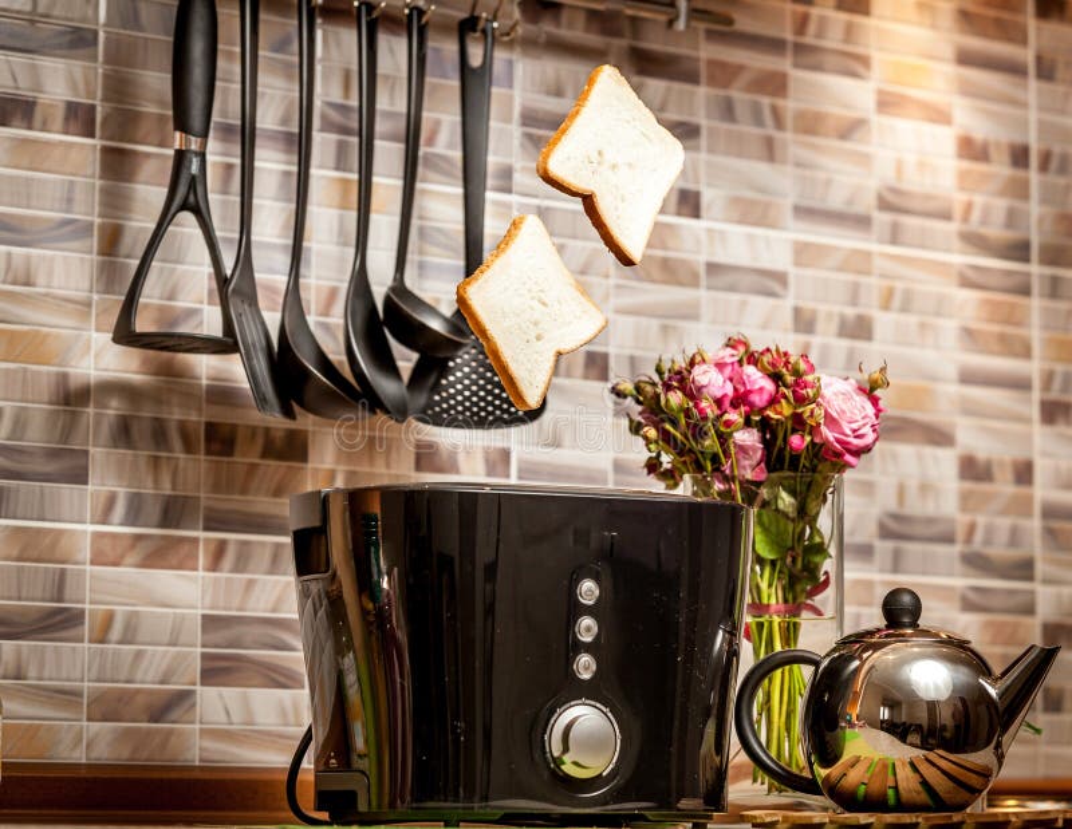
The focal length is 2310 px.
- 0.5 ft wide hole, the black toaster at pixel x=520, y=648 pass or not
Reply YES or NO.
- NO
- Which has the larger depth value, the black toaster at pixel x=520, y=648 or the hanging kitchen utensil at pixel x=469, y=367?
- The more distant is the hanging kitchen utensil.
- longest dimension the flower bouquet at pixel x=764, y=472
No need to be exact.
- It's 1 ft long.
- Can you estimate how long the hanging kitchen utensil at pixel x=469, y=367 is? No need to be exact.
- Around 1 ft, longest side.
